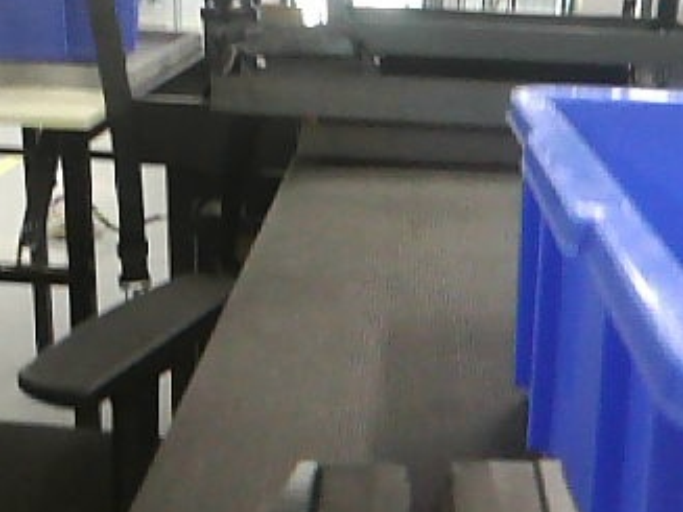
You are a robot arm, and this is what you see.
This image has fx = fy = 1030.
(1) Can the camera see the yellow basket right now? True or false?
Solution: false
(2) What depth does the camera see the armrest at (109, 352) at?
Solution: 0.912 metres
